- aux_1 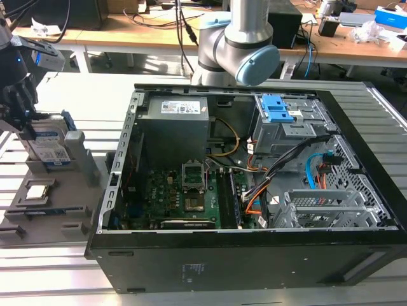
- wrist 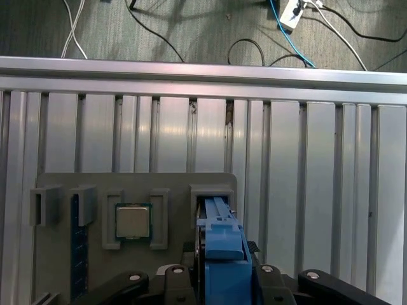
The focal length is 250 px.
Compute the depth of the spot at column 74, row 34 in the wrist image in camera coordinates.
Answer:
~1.12 m
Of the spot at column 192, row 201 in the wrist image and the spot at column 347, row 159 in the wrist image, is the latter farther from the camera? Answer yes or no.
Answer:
Yes
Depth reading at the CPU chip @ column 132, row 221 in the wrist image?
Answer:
~0.25 m
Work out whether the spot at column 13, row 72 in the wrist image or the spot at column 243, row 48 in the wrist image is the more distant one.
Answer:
The spot at column 243, row 48 in the wrist image
